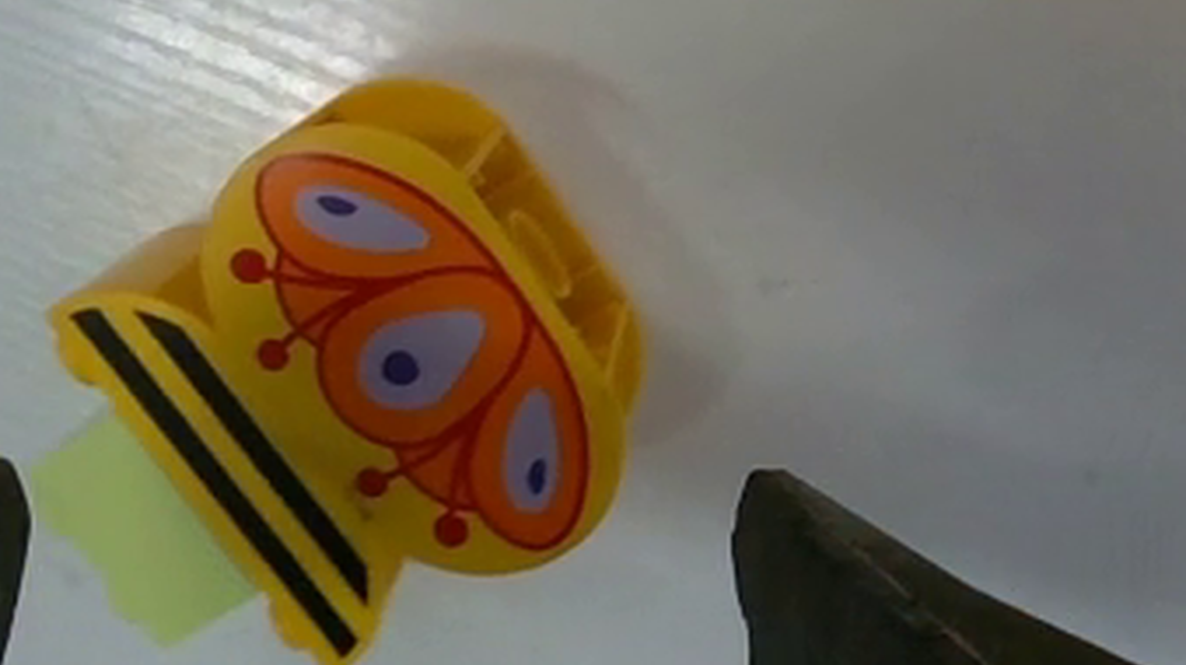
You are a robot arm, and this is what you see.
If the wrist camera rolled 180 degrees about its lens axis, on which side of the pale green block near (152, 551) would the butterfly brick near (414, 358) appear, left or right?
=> left
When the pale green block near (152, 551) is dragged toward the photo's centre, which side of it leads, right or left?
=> right
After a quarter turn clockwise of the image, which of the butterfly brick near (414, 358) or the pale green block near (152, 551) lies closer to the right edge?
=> the butterfly brick
